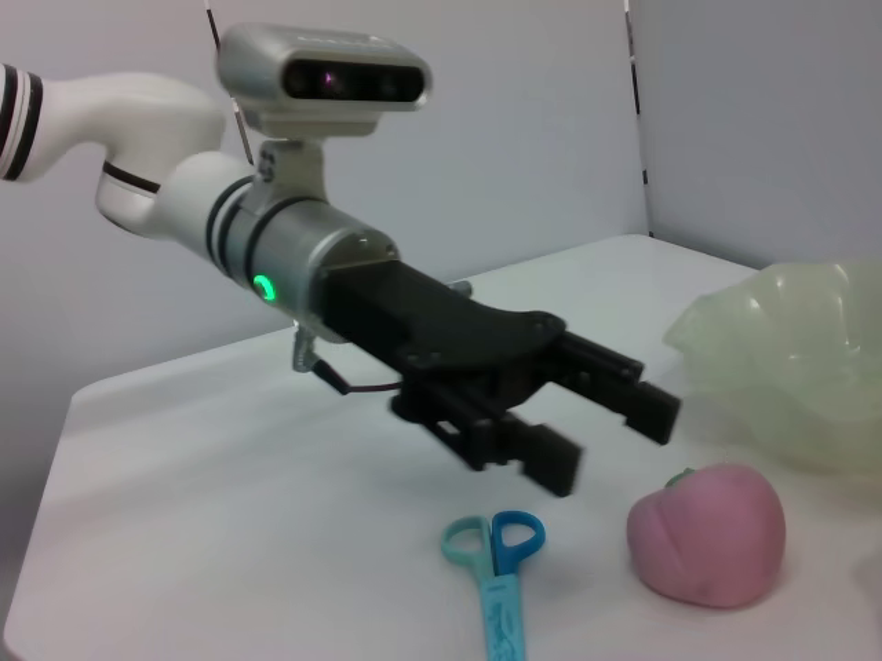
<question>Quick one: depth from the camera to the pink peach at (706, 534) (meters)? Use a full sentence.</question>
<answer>Relative to the camera, the pink peach at (706, 534) sits at a depth of 0.342 meters.</answer>
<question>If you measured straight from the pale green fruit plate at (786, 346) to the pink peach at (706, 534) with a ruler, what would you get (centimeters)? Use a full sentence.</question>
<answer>Taking depth into account, the pale green fruit plate at (786, 346) and the pink peach at (706, 534) are 23.1 centimeters apart.</answer>
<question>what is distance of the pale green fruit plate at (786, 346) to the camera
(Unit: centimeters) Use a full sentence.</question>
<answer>The range from the camera to the pale green fruit plate at (786, 346) is 53.2 centimeters.</answer>
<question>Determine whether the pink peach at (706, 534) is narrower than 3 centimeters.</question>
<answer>no</answer>
